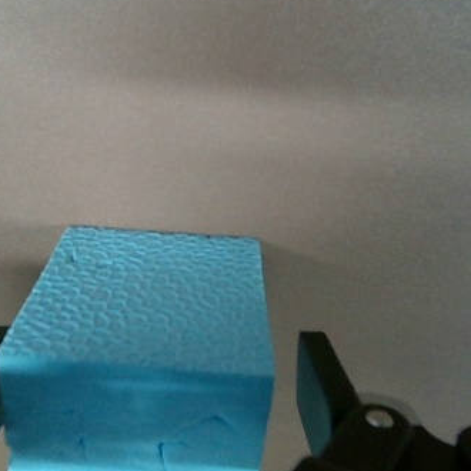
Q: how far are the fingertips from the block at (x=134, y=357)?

2.0 in.

